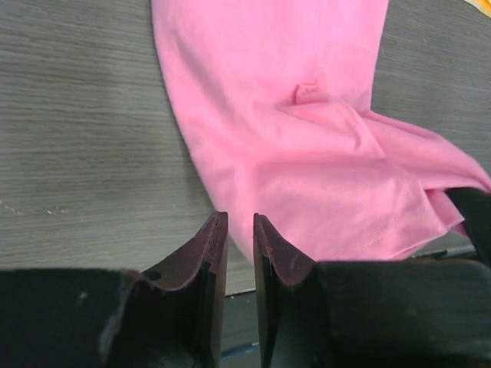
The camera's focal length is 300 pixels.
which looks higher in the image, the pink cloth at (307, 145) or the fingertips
The pink cloth at (307, 145)
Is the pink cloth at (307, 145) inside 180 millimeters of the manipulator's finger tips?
Yep
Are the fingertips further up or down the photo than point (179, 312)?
Up
